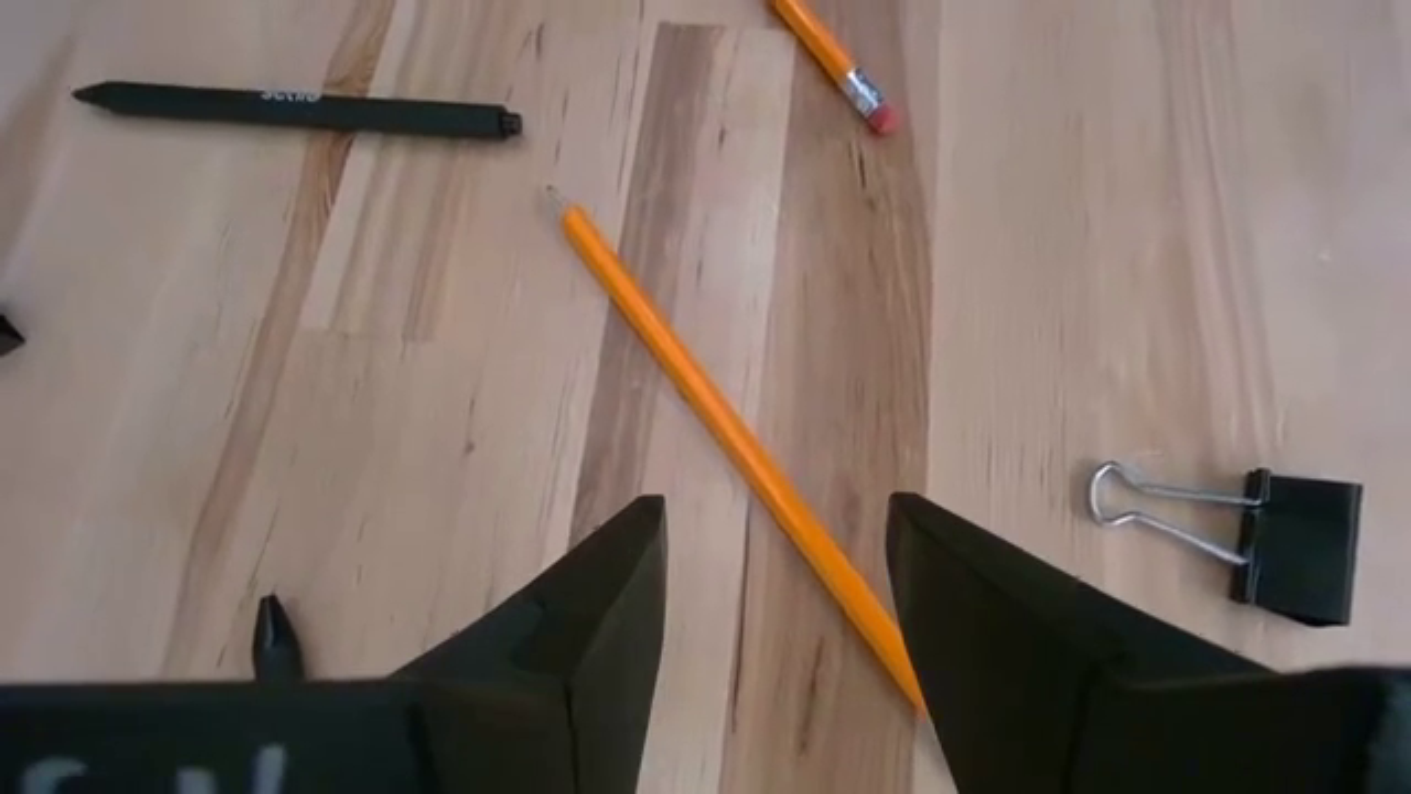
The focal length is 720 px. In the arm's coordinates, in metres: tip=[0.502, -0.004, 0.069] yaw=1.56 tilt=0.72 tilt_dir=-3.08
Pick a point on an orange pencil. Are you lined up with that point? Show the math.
Orange pencil: pixel (801, 526)
Spot straight below the gripper: (778, 572)
Offset right in the image ≈ 0.006 m
Offset up in the image ≈ 0.010 m
Image right, in the arm's axes = (cos(yaw), sin(yaw)) = (cos(1.56), sin(1.56)) = (0.011, 1.000)
Image up, in the arm's axes = (-sin(yaw), cos(yaw)) = (-1.000, 0.011)
Move = offset right * image right + offset up * image up = 0.006 * (0.011, 1.000) + 0.010 * (-1.000, 0.011) = (-0.010, 0.006) m
Target = tip + move = (0.502, -0.004) + (-0.010, 0.006) = (0.492, 0.002) m
Length of the move = sqrt((-0.010)^2 + 0.006^2) = 0.012 m
Lined up (within 0.02 m)? 0.012 < 0.02, so yes
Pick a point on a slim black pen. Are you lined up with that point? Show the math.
Slim black pen: pixel (287, 109)
Spot straight below the gripper: (778, 572)
Offset right in the image ≈ -0.142 m
Offset up in the image ≈ 0.133 m
Image right, in the arm's axes = (cos(yaw), sin(yaw)) = (cos(1.56), sin(1.56)) = (0.011, 1.000)
Image up, in the arm's axes = (-sin(yaw), cos(yaw)) = (-1.000, 0.011)
Move = offset right * image right + offset up * image up = -0.142 * (0.011, 1.000) + 0.133 * (-1.000, 0.011) = (-0.135, -0.141) m
Target = tip + move = (0.502, -0.004) + (-0.135, -0.141) = (0.367, -0.145) m
Length of the move = sqrt((-0.135)^2 + (-0.141)^2) = 0.195 m
Lined up (within 0.02 m)? 0.195 >= 0.02, so no
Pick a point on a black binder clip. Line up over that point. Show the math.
Black binder clip: pixel (12, 338)
Spot straight below the gripper: (778, 572)
Offset right in the image ≈ -0.211 m
Offset up in the image ≈ 0.063 m
Image right, in the arm's axes = (cos(yaw), sin(yaw)) = (cos(1.56), sin(1.56)) = (0.011, 1.000)
Image up, in the arm's axes = (-sin(yaw), cos(yaw)) = (-1.000, 0.011)
Move = offset right * image right + offset up * image up = -0.211 * (0.011, 1.000) + 0.063 * (-1.000, 0.011) = (-0.065, -0.210) m
Target = tip + move = (0.502, -0.004) + (-0.065, -0.210) = (0.437, -0.214) m
Length of the move = sqrt((-0.065)^2 + (-0.210)^2) = 0.220 m
Lined up to begin with (within 0.02 m)? 0.220 >= 0.02, so no
